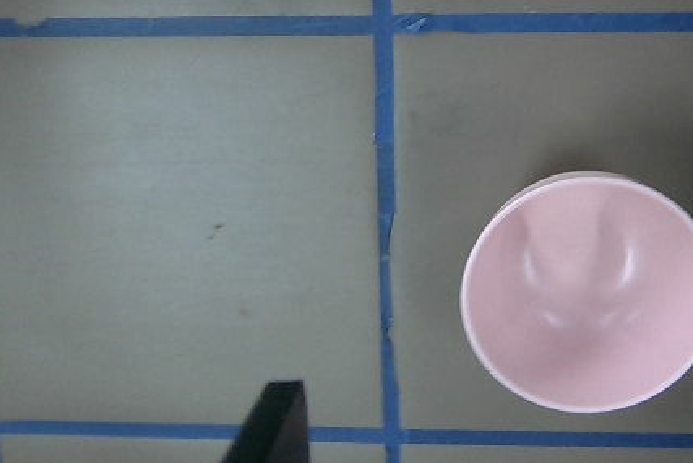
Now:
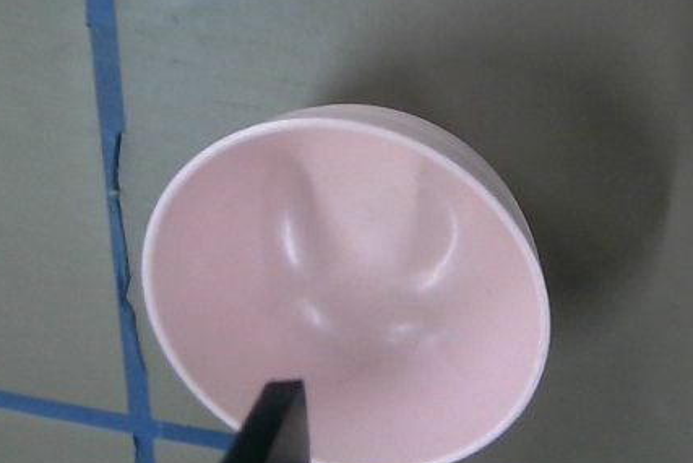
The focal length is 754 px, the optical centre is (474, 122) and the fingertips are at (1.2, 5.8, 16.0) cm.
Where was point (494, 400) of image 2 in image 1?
[681, 347]
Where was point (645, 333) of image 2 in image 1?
out of view
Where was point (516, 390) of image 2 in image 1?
out of view
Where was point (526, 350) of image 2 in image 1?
out of view
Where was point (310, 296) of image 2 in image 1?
[542, 305]
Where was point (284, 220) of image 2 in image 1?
[526, 256]
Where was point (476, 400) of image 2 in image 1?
[668, 351]
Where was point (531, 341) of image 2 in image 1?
out of view
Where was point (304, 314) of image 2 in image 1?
[541, 316]
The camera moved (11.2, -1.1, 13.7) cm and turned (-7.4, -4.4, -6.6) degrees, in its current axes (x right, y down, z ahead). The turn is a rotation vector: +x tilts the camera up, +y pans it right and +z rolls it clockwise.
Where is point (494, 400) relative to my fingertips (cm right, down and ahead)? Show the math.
Same point in image 1: (681, 347)
Lens distortion: small
Corrected for the turn = (681, 347) rotated by (7.4, 4.4, 6.6) degrees = (715, 273)
Disparity in x = 715 - 494 = 221 px
Pixels from centre = 715 - 474 = 241 px
Depth = (focal length × move right - pixels from centre × move ahead) / disparity = (754 × 11.2 - 241 × 13.7) / 221 = (8444.8 - 3301.7) / 221 = 5143.1 / 221 = 23.3 cm
Right of the camera = (x - centre x) × depth / focal length = (494 - 474) × 23.3 / 754 = 0.6 cm
Down from the camera = (y - centre y) × depth / focal length = (400 - 122) × 23.3 / 754 = 8.6 cm
Offset = (right, down, depth) - fingertips = (0.6, 8.6, 23.3) - (1.2, 5.8, 16.0) = (-0.6, 2.8, 7.3) cm
Would closing now pinch that exact spot? no
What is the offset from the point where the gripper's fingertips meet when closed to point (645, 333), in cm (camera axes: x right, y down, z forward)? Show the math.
Same point in image 1: out of view, so can't triangulate
Depth ≈ 27.0 cm
Right of the camera = (x - centre x) × depth / focal length = (645 - 474) × 27.0 / 754 = 6.1 cm
Down from the camera = (y - centre y) × depth / focal length = (333 - 122) × 27.0 / 754 = 7.6 cm
Offset = (right, down, depth) - fingertips = (6.1, 7.6, 27.0) - (1.2, 5.8, 16.0) = (4.9, 1.8, 11.0) cm
Would closing now pinch that exact spot? no
